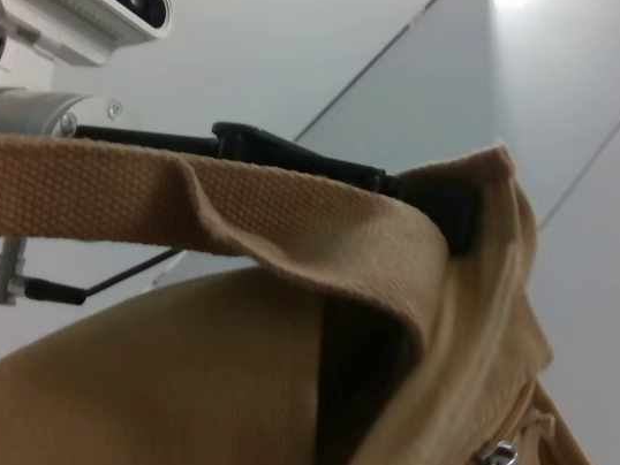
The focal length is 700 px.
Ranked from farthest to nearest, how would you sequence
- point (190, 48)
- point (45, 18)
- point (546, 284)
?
point (190, 48) > point (546, 284) > point (45, 18)

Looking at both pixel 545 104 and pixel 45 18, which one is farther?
pixel 545 104

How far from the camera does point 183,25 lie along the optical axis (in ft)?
2.780

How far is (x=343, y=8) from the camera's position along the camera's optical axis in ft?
3.313

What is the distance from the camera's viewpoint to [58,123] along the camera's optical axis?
0.843 ft

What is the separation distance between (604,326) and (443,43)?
56.2cm

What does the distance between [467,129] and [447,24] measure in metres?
0.270

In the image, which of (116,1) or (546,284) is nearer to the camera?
(116,1)

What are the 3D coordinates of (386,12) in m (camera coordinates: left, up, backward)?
(-0.118, 0.339, -1.066)

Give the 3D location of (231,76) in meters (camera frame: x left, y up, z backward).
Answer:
(0.104, 0.205, -0.915)

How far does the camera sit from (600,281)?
0.637m

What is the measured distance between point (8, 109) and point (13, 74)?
4.1 cm

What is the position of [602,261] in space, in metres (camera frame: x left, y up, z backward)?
(-0.272, -0.027, -0.651)

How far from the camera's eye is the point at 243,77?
0.928 m

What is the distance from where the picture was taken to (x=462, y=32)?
1.028 meters

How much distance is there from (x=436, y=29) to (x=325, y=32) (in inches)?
7.27

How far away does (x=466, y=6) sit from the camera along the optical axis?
1.074 m

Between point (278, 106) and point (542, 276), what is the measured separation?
1.524 feet

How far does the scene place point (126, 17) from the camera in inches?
12.51

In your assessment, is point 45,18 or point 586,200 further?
point 586,200

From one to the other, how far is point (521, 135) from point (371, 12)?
35.1 cm

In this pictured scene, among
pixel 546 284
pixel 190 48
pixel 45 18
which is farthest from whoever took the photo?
pixel 190 48

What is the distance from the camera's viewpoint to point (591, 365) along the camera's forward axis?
58.5 centimetres
